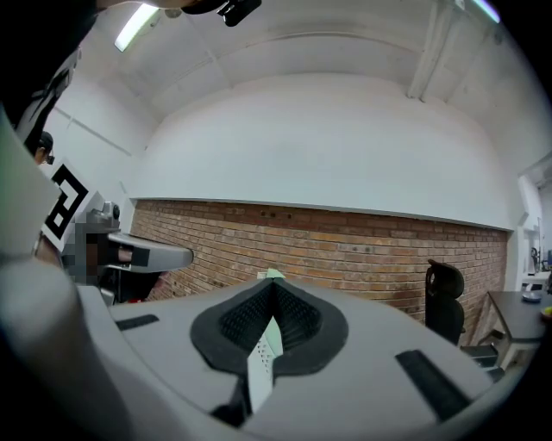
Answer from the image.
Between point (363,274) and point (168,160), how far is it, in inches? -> 84.9
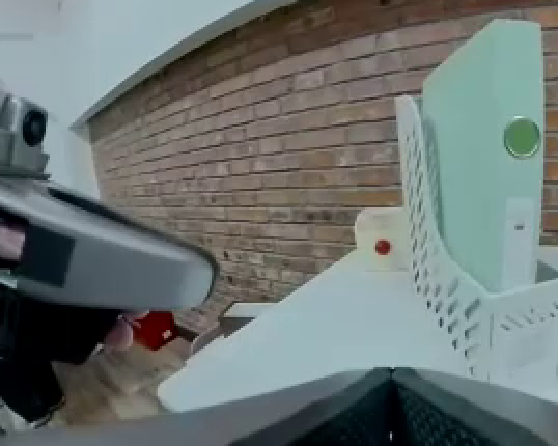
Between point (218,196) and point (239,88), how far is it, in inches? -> 17.0
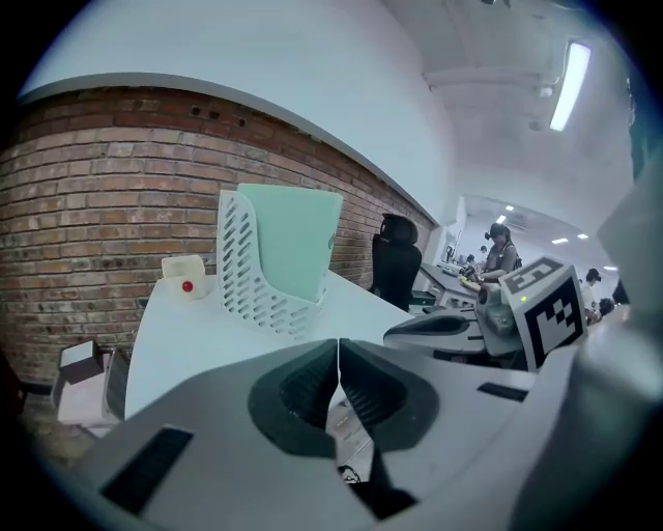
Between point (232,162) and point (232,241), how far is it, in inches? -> 17.9
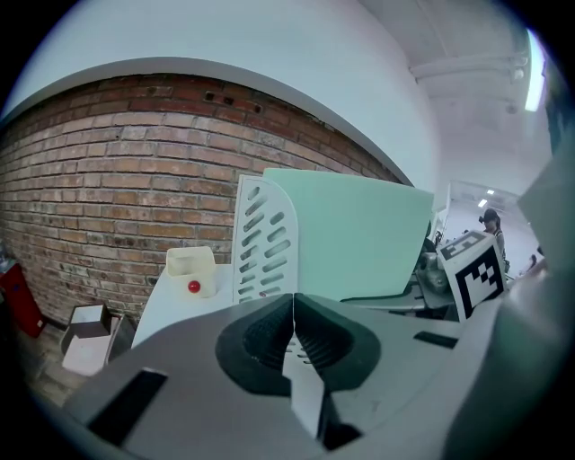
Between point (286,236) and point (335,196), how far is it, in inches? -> 3.0
